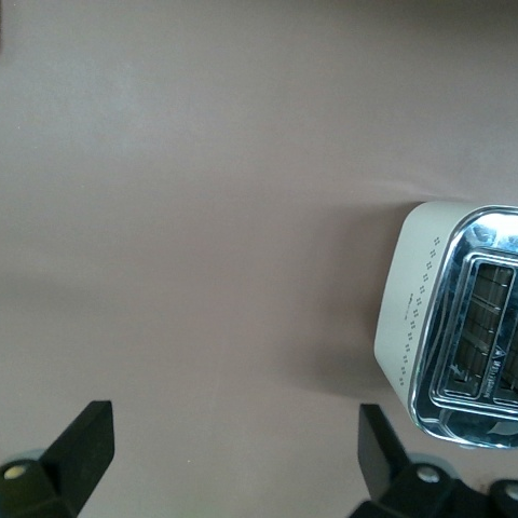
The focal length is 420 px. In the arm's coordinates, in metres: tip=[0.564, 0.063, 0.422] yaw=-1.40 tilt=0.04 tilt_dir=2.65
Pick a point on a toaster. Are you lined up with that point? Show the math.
Toaster: pixel (491, 283)
Where the gripper would land: (263, 259)
Offset right in the picture ≈ 0.237 m
Offset up in the picture ≈ -0.004 m
Picture right, in the arm's axes = (cos(yaw), sin(yaw)) = (cos(-1.40), sin(-1.40)) = (0.170, -0.985)
Picture up, in the arm's axes = (-sin(yaw), cos(yaw)) = (0.985, 0.170)
Move = offset right × picture right + offset up × picture up = 0.237 × (0.170, -0.985) + (-0.004) × (0.985, 0.170) = (0.036, -0.234) m
New position = tip + move = (0.564, 0.063) + (0.036, -0.234) = (0.600, -0.171) m
Length of the move = √(0.036² + (-0.234)²) = 0.237 m
Lined up (within 0.02 m)? 0.237 ≥ 0.02, so no
